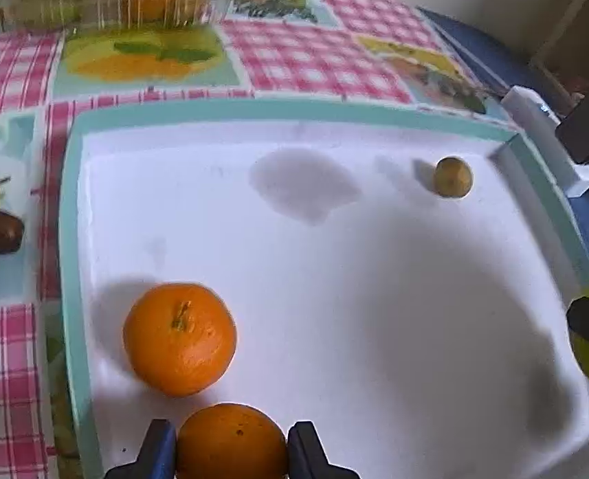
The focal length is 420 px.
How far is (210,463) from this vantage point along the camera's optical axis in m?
0.103

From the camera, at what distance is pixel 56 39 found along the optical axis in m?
0.250

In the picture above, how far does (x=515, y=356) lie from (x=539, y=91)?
432 mm

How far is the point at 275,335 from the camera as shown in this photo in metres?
0.169

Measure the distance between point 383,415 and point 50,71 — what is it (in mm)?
271

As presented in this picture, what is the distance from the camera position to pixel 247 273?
0.181 metres

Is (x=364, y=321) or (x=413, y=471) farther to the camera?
(x=364, y=321)

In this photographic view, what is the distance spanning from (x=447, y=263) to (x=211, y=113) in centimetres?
14.5

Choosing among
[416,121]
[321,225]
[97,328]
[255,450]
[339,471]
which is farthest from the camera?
[416,121]

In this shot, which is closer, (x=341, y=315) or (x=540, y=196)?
(x=341, y=315)

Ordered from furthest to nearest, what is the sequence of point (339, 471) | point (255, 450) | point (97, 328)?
1. point (97, 328)
2. point (255, 450)
3. point (339, 471)

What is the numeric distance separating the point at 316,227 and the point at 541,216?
17.9 cm

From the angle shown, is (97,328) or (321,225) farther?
(321,225)

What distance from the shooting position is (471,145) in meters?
0.281

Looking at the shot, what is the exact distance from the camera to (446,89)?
33.3 centimetres

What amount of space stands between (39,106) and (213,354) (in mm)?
181

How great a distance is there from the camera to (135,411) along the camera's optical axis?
0.136 meters

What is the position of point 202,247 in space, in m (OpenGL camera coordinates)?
(-0.040, -0.003, -0.181)

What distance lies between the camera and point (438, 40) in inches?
16.57

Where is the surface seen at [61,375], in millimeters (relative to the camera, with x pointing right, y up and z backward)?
(-89, -50, -138)

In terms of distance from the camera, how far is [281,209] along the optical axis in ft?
0.673

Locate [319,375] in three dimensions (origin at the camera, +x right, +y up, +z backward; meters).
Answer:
(0.011, -0.055, -0.165)

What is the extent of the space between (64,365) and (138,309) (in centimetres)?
4.5
